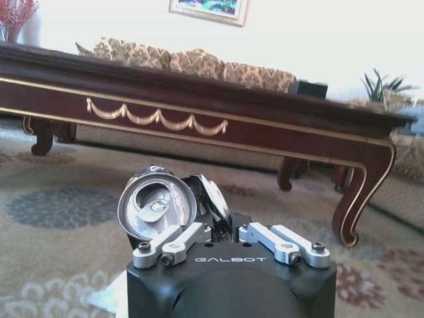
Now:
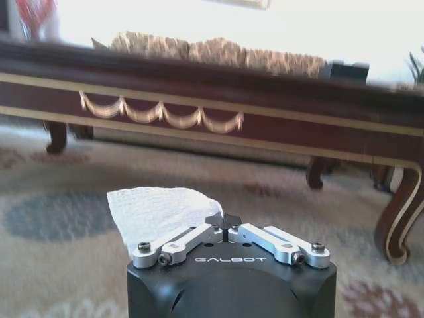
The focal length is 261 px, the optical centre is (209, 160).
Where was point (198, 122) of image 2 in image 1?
[189, 126]
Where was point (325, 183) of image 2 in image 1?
[294, 185]
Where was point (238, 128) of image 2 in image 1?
[223, 132]
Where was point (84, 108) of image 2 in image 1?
[89, 110]
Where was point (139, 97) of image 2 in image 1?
[139, 103]
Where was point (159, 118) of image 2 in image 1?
[156, 121]
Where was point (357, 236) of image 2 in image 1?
[319, 227]
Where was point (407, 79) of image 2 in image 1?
[364, 95]
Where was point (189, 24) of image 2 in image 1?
[170, 35]
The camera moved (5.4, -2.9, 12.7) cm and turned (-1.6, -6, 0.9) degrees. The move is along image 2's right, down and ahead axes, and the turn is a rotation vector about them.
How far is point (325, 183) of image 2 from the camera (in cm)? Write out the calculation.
In image 1: (294, 185)
Lens distortion: small
Without the rotation = (294, 185) rotated by (1.6, 6, -0.9) degrees = (326, 177)
Parallax in y = 177 - 183 = -6 px, too small to triangulate
Depth by eye ≈ 163.4 cm
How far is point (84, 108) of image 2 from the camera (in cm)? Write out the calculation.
In image 1: (89, 110)
Lens distortion: small
Without the rotation = (89, 110) rotated by (1.6, 6, -0.9) degrees = (119, 106)
Parallax in x = 119 - 84 = 35 px
Pixels from centre = 119 - 209 = -90 px
Depth = (focal length × move right - pixels from centre × move ahead) / parallax = (261 × 5.4 - (-90) × 12.7) / 35 = (1409.4 - (-1143)) / 35 = 2552.4 / 35 = 72.9 cm
